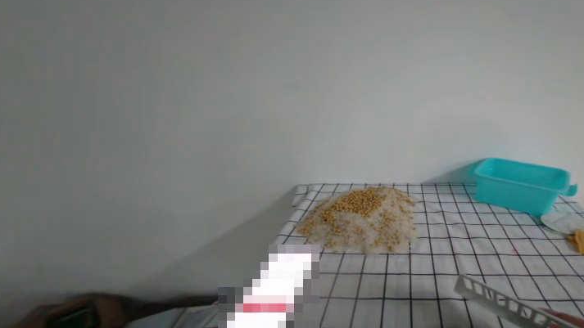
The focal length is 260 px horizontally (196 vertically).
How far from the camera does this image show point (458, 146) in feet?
1.844

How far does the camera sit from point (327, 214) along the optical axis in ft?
1.781

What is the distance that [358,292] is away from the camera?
36.6 centimetres

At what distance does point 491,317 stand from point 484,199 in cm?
33.4

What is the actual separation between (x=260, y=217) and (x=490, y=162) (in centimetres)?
69.3

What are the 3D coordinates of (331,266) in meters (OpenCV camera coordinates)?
(0.060, 0.220, 0.429)

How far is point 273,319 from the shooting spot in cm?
36.3

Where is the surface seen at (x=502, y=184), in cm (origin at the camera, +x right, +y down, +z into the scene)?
(42.7, 5.9, 43.7)

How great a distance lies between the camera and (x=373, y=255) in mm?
424

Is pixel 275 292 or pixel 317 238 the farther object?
pixel 317 238

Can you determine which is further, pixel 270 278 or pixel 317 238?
pixel 317 238

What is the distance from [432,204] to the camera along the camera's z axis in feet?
1.738

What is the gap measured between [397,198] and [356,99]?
1.165 feet

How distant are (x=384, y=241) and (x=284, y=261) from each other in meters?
0.166

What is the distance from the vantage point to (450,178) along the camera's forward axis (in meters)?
0.597

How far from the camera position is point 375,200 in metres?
0.547

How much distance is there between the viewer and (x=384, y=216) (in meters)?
0.486

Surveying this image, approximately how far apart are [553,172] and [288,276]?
58.6 centimetres

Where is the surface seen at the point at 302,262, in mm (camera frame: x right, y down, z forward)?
(17, 208, 440)

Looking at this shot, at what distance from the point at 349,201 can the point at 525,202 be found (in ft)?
1.269
